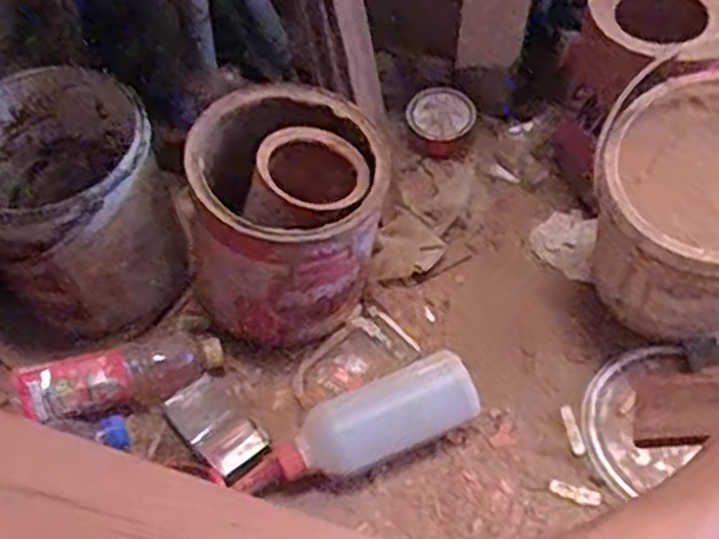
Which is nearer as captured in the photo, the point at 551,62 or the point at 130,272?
the point at 130,272

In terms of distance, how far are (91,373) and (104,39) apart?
0.318 m

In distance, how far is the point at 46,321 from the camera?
805mm

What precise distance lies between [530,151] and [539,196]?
6.2cm

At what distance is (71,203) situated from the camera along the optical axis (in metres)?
0.670

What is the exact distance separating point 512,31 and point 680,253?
35.4cm

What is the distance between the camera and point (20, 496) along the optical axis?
17.22 inches

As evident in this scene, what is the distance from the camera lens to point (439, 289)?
83.7 centimetres

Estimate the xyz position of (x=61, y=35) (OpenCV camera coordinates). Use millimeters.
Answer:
(-262, -205, 713)

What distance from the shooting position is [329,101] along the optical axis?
0.745 meters

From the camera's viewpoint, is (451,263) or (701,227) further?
(451,263)

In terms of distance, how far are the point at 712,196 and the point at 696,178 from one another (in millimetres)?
21

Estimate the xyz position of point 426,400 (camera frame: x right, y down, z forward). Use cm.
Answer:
(5.9, 11.6, 70.9)

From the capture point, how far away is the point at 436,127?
0.901 m

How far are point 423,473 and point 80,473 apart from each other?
0.373m

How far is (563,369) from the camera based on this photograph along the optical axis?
2.522 ft

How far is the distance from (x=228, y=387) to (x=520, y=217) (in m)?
0.364

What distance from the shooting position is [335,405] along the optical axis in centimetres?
70.4

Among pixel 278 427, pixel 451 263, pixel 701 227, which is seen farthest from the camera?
pixel 451 263

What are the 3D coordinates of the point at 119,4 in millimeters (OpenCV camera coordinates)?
(-217, -239, 739)

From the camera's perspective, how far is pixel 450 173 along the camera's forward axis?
896 millimetres

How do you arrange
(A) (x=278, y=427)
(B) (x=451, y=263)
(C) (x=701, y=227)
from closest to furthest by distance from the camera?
(C) (x=701, y=227) → (A) (x=278, y=427) → (B) (x=451, y=263)

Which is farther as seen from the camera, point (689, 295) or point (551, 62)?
point (551, 62)
